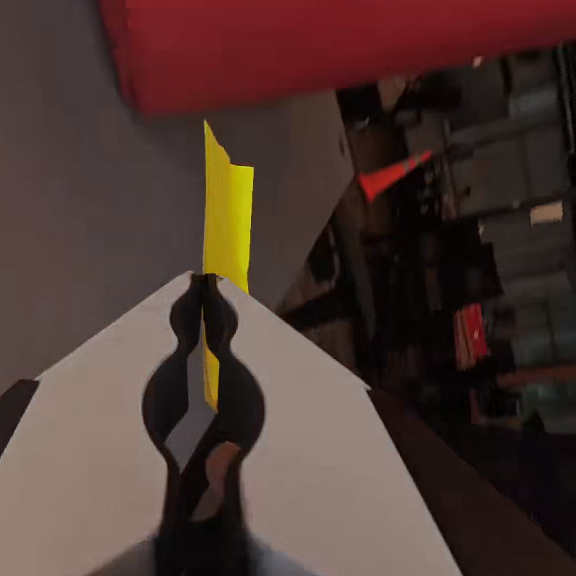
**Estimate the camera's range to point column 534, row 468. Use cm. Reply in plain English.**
The distance between the lens and point column 534, row 468 is 86.8 centimeters.

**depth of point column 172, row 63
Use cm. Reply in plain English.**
Measured from the camera, point column 172, row 63 is 30.3 centimeters away.

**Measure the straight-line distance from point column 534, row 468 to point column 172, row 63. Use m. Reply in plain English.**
distance from point column 534, row 468 to point column 172, row 63 is roughly 0.797 meters

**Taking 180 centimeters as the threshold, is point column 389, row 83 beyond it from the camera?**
yep

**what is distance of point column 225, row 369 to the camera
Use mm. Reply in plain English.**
In camera coordinates, point column 225, row 369 has a depth of 121 millimeters.

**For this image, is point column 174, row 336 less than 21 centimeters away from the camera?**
yep

